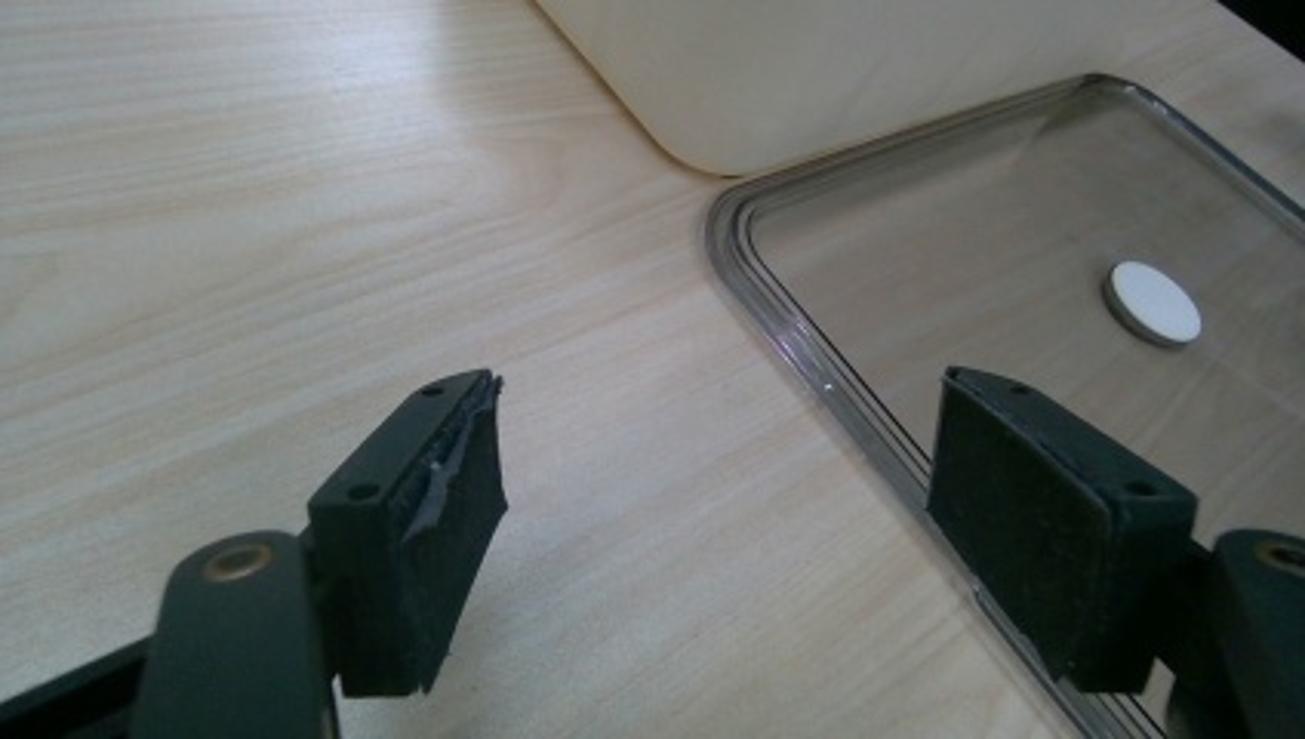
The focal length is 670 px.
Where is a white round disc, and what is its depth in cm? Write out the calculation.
Position in the image: (1152, 306)
Opposite edges: (1114, 267), (1188, 341)
Apparent size = √((1188 − 1114)² + (341 − 267)²) = 105 px
Physical size ≈ 3.5 cm
Depth = focal length × physical size / apparent size = 670 × 3.5 / 105 = 22.3 cm
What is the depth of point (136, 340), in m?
0.139
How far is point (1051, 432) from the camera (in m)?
0.080
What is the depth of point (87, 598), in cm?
11.4
